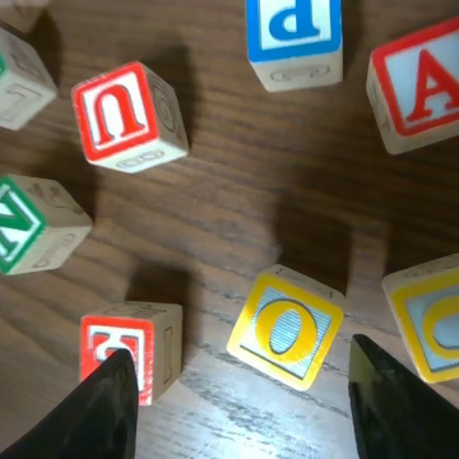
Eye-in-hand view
Q1. If a robot asked for the rightmost of the red-framed cube at <125, 101> and the yellow cube at <448, 298> picked the red-framed cube at <125, 101>, did it make a mistake?
A1. Yes

Q2. Is the yellow cube at <448, 298> less or more of a hazard to an arm working on the left side of the view than to one on the right?
A2. Less

